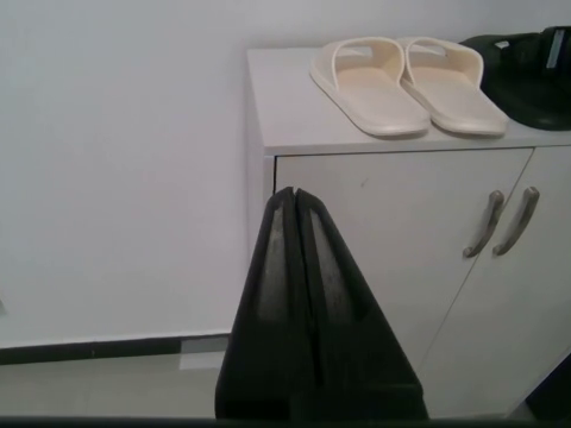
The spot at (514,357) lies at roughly 0.57 m from the camera.
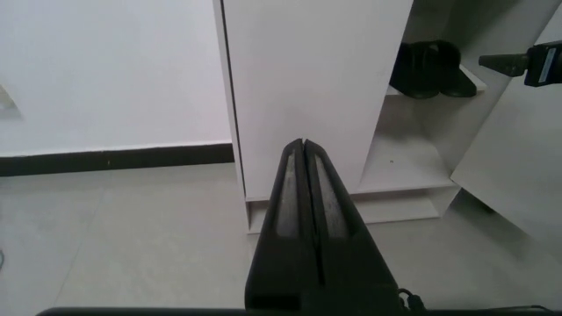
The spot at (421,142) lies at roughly 0.61 m from the camera.
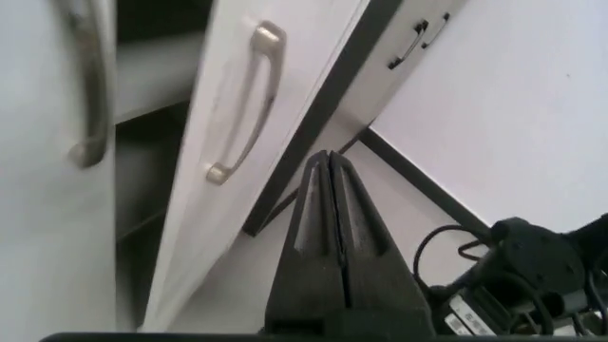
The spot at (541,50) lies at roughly 0.80 m from the camera.
